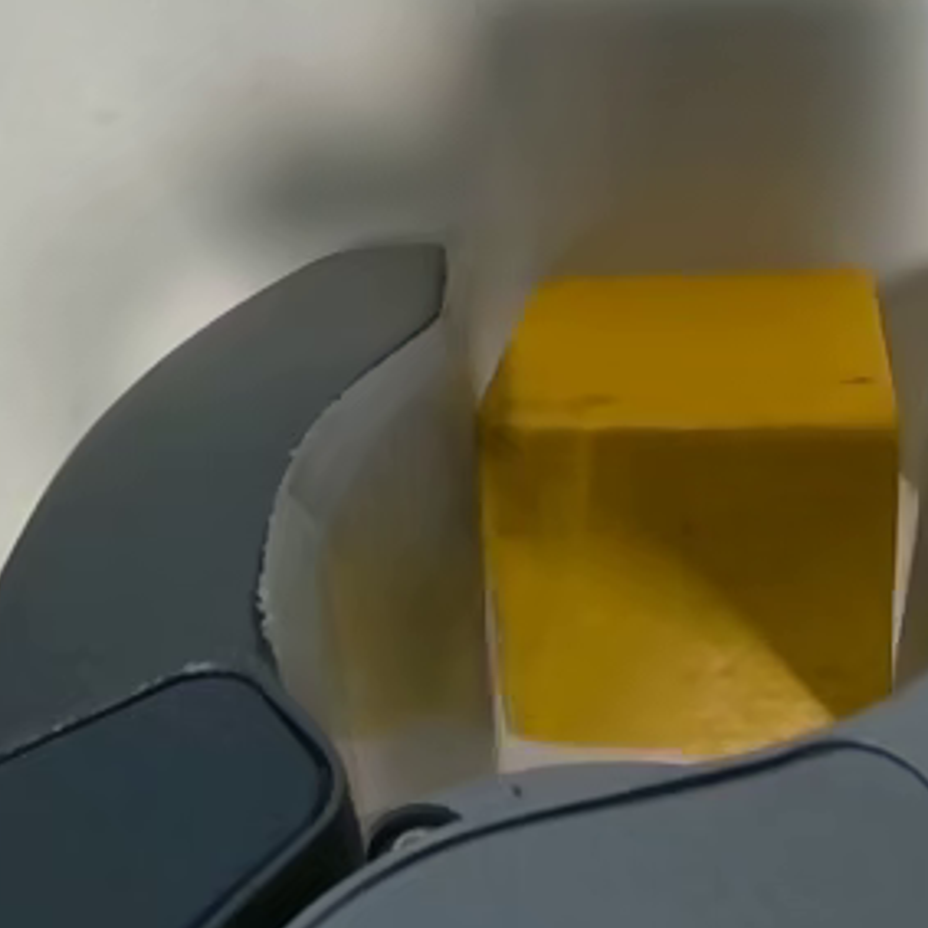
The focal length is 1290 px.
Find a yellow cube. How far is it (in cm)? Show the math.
Position in the image: (686, 431)
Edge pixels: (483, 520), (892, 508)
Size in pixels = sqrt((892 - 483)^2 + (520 - 508)^2) = 409 px
Real size ≈ 3.7 cm
Depth = focal length * real size / size in pixels = 1290 * 3.7 / 409 = 11.7 cm
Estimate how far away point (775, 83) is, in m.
0.14
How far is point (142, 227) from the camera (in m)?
0.17
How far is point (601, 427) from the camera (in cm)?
11.6
